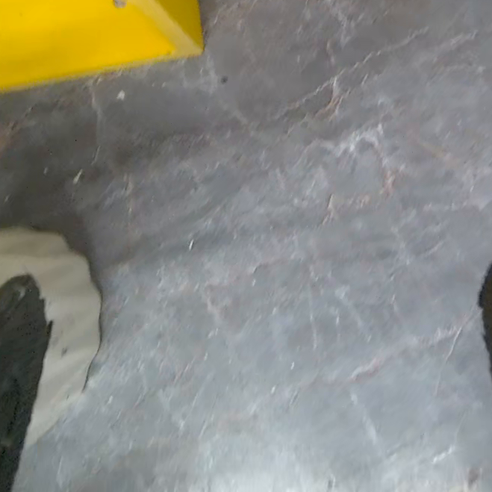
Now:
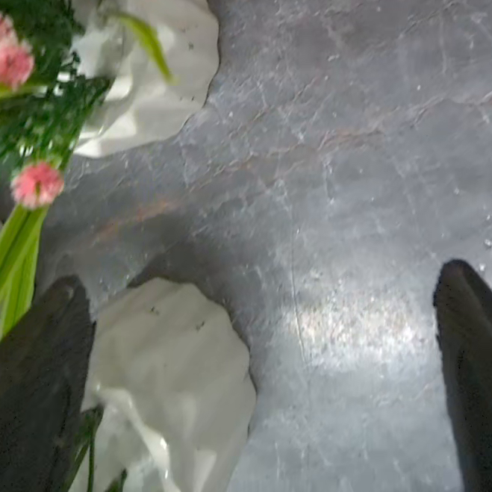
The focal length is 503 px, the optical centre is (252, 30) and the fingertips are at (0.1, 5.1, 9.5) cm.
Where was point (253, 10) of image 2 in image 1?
[136, 283]
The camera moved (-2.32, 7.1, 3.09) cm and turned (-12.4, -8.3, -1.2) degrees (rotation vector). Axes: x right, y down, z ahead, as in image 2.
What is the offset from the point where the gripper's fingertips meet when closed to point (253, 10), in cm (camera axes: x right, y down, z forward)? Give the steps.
In image 1: (136, 283)
Lens distortion: small, but non-square pixels can throw off triangulation
Depth ~ 25.6 cm
Right of the camera = (x - centre x) * depth / focal length = (253 - 252) * 25.6 / 503 = 0.1 cm
Down from the camera = (y - centre y) * depth / focal length = (10 - 30) * 25.6 / 503 = -1.0 cm
From the fingertips = (right, down, depth) - fingertips = (0.1, -1.0, 25.6) - (0.1, 5.1, 9.5) = (0.0, -6.1, 16.1) cm
Would closing now pinch that exact spot? no
